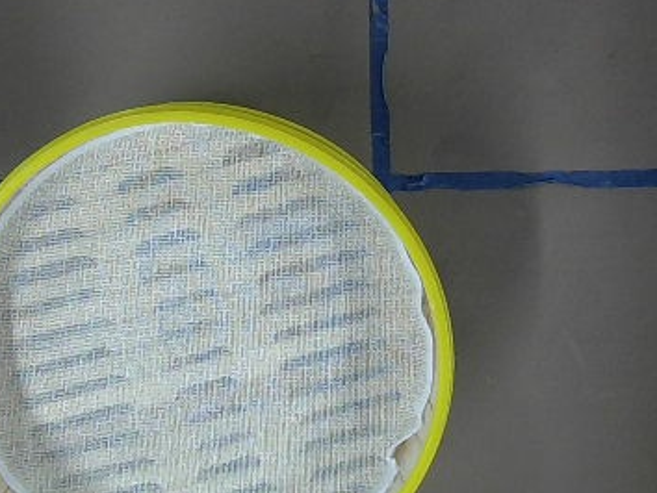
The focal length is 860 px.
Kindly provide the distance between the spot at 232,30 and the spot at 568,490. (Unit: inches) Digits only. 12.7
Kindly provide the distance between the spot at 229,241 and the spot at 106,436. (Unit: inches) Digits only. 4.3
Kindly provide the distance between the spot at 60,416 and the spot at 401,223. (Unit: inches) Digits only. 7.3
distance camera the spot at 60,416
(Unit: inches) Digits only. 15.8
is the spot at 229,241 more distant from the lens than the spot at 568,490 No.
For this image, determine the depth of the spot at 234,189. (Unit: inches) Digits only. 15.2
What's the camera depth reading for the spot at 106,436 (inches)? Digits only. 15.9
